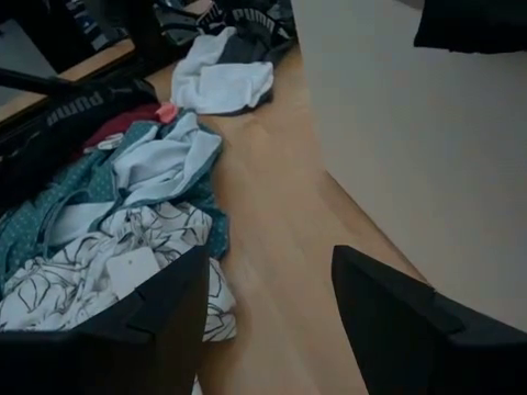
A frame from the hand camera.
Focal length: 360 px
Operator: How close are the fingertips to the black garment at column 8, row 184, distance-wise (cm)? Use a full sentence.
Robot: From the end effector fingertips to the black garment at column 8, row 184 it is 39 cm.
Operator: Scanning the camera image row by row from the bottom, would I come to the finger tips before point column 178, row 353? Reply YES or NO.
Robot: NO.
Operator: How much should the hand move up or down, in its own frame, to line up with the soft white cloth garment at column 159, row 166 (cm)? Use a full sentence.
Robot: For the arm to point straight at the soft white cloth garment at column 159, row 166, its up/down shift in the gripper's own frame is 4 cm down.
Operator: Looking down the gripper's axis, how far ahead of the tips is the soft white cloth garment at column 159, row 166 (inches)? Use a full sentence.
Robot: The gripper's remaining advance to be level with the soft white cloth garment at column 159, row 166 is 10 in.
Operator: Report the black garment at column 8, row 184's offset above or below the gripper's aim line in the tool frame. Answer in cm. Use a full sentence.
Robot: The up/down move of the end effector in its own frame that lines it up with the black garment at column 8, row 184 is 7 cm down.
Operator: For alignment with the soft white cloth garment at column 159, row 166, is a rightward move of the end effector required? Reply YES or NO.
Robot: NO
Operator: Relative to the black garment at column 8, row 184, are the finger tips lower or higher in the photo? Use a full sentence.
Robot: In the photo, the finger tips appear lower than the black garment at column 8, row 184.
